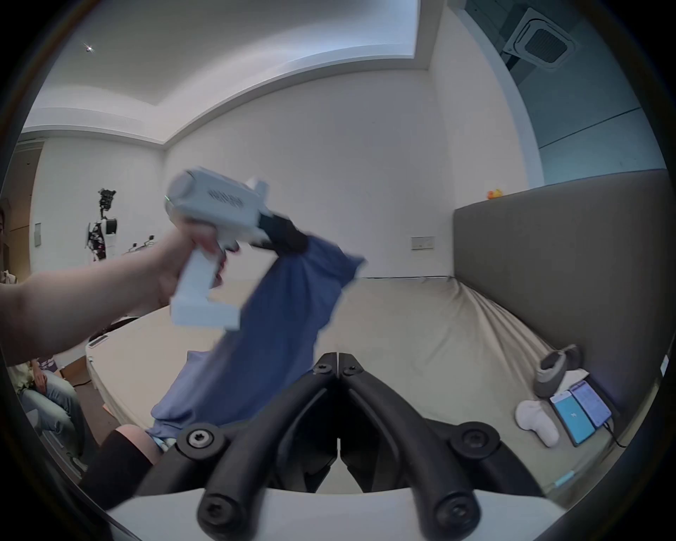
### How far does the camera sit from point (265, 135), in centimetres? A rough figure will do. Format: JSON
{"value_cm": 144}

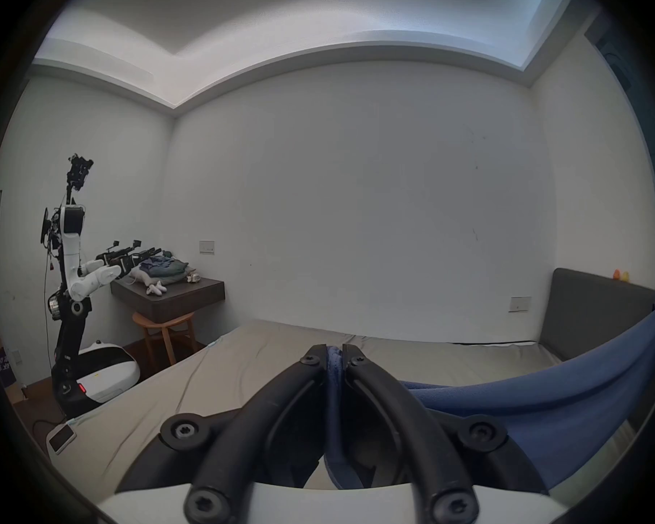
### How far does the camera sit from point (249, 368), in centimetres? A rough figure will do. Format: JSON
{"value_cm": 79}

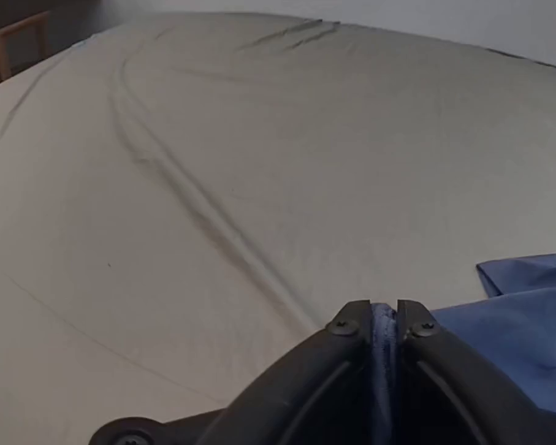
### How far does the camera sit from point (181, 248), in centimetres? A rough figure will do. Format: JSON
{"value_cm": 33}

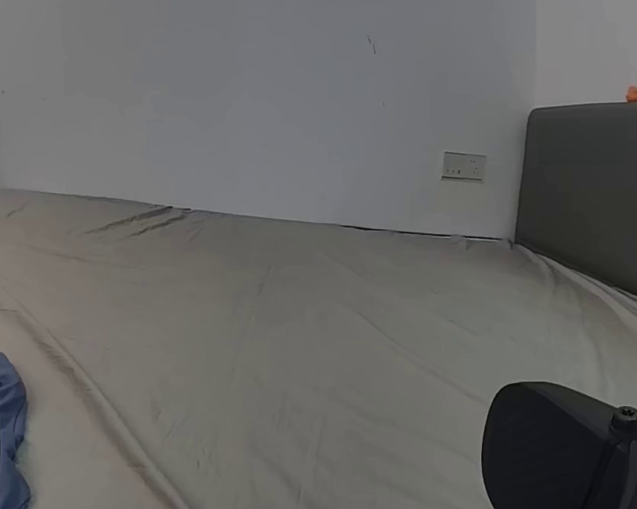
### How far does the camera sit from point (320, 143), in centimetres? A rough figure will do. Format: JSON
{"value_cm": 144}

